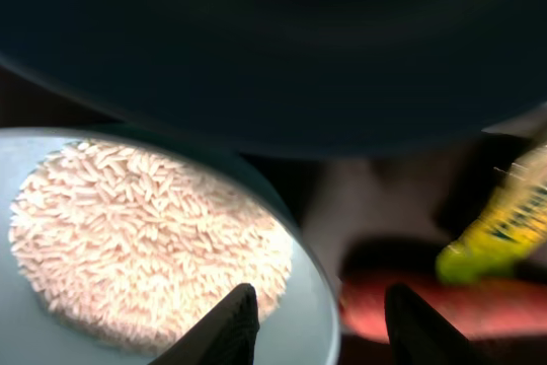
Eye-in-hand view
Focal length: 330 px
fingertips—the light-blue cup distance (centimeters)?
4.7 centimeters
